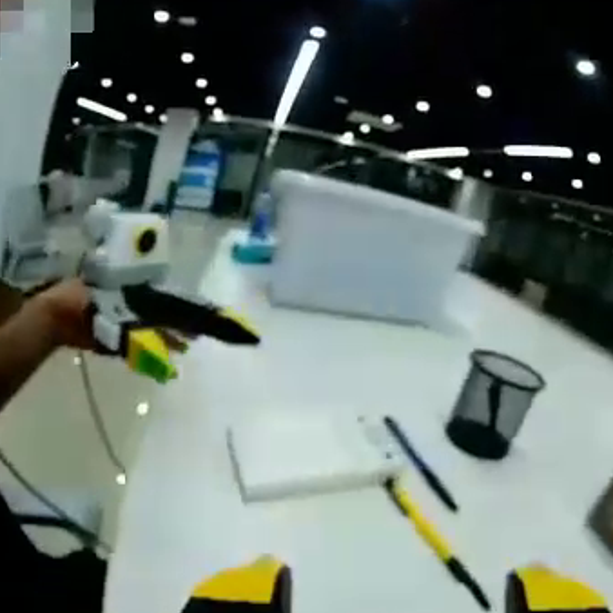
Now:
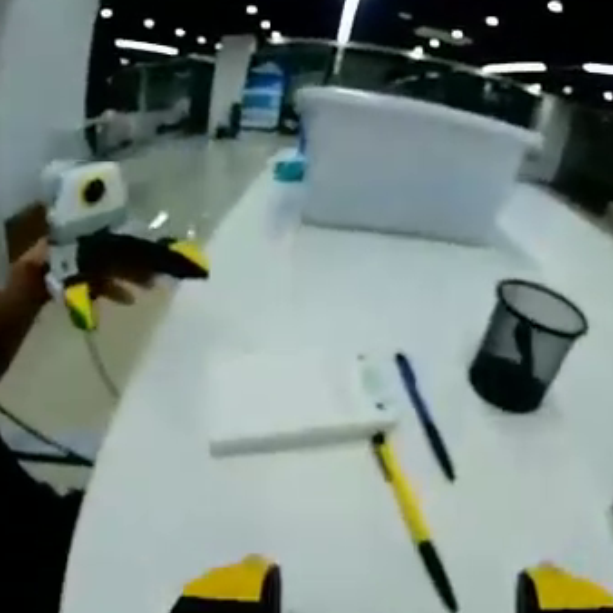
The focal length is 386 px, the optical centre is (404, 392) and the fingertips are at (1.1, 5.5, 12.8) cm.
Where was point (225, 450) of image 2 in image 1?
[257, 495]
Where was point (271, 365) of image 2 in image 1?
[285, 424]
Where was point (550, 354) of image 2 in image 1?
[516, 407]
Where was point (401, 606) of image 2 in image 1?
[447, 608]
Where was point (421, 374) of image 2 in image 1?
[409, 432]
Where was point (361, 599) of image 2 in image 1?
[414, 606]
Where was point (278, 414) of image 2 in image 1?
[303, 463]
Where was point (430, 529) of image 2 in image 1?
[451, 549]
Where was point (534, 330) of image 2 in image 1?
[503, 387]
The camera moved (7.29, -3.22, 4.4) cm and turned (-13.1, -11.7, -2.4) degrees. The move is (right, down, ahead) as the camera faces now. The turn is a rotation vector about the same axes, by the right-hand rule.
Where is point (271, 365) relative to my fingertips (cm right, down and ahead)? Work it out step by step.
In image 1: (285, 424)
Lens distortion: small
Without the rotation = (285, 424) rotated by (13.1, 11.7, 2.4) degrees = (368, 332)
Disparity in x = 368 - 271 = 97 px
Pixels from centre = 368 - 404 = -36 px
Depth = (focal length * move right - pixels from centre * move ahead) / disparity = (386 * 7.29 - (-36) * 4.4) / 97 = (2813.94 - (-158.4)) / 97 = 2972.34 / 97 = 30.6 cm
Right of the camera ~ -11.0 cm
Down from the camera ~ -2.3 cm
From the fingertips = (right, down, depth) - fingertips = (-11.0, -2.3, 30.6) - (1.1, 5.5, 12.8) = (-12.1, -7.8, 17.8) cm
If I closed now, would that point be between the fingertips? no
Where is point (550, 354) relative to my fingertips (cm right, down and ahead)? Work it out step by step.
In image 1: (516, 407)
Lens distortion: small
Without the rotation = (516, 407) rotated by (13.1, 11.7, 2.4) degrees = (612, 322)
Disparity in x = 612 - 550 = 62 px
Pixels from centre = 612 - 404 = 208 px
Depth = (focal length * move right - pixels from centre * move ahead) / disparity = (386 * 7.29 - 208 * 4.4) / 62 = (2813.94 - 915.2) / 62 = 1898.74 / 62 = 30.6 cm
Right of the camera ~ 12.3 cm
Down from the camera ~ -3.2 cm
From the fingertips = (right, down, depth) - fingertips = (12.3, -3.2, 30.6) - (1.1, 5.5, 12.8) = (11.2, -8.7, 17.8) cm
If I closed now, would that point be between the fingertips? no
